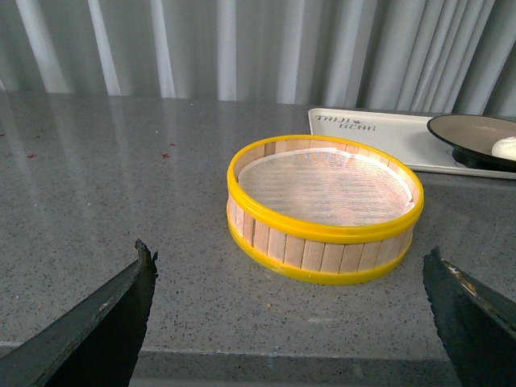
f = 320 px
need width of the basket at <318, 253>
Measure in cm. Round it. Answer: approximately 18 cm
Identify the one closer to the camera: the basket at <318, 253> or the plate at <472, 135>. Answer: the basket
